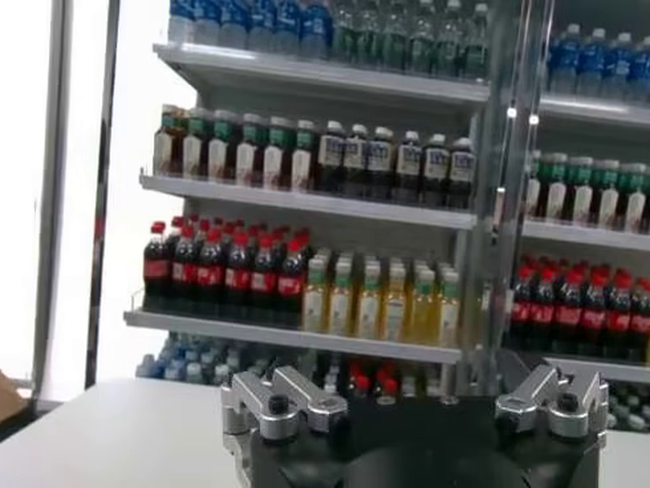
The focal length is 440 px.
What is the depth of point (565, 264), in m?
1.404
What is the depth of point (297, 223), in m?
1.465
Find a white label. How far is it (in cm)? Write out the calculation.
Position in the image: (244, 159)
Edges: (243, 184), (246, 144)
Size in the image = sqrt((246 - 243)^2 + (184 - 144)^2) = 40 px
Physical size ≈ 10.8 cm
Distance = focal length * physical size / size in the image = 440 * 10.8 / 40 = 118.8 cm
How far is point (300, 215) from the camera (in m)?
1.464
